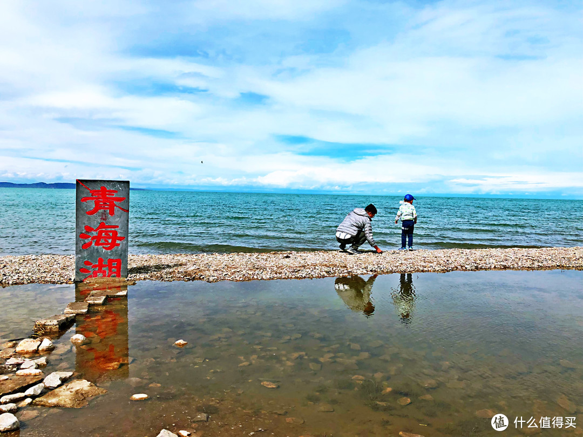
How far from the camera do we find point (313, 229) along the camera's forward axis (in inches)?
1120

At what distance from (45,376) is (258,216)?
34937 mm

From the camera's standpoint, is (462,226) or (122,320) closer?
(122,320)

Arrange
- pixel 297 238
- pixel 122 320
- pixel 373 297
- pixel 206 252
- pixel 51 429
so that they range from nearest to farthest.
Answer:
pixel 51 429 → pixel 122 320 → pixel 373 297 → pixel 206 252 → pixel 297 238

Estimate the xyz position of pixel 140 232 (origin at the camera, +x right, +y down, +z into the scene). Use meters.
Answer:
(-10.31, 0.98, 24.16)

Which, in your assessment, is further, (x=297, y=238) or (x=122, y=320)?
(x=297, y=238)

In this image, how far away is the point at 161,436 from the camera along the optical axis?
3686 mm

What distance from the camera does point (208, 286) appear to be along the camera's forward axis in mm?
10062

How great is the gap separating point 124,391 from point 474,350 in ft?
18.0

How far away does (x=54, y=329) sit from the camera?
256 inches

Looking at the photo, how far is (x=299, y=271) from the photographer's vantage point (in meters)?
11.9

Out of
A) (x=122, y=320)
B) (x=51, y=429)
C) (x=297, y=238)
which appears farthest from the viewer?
(x=297, y=238)

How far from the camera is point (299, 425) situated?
4.09m

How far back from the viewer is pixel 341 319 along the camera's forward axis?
295 inches

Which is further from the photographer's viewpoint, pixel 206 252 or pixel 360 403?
pixel 206 252

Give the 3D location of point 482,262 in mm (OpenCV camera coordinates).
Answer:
(7488, 1726, 13875)

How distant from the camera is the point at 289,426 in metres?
4.07

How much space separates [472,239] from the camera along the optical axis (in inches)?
952

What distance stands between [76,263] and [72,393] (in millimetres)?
6459

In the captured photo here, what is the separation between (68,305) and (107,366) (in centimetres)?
321

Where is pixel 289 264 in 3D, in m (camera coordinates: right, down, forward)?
(-0.09, 1.68, 12.84)

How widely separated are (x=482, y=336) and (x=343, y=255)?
8.68m

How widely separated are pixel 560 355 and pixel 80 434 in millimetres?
7044
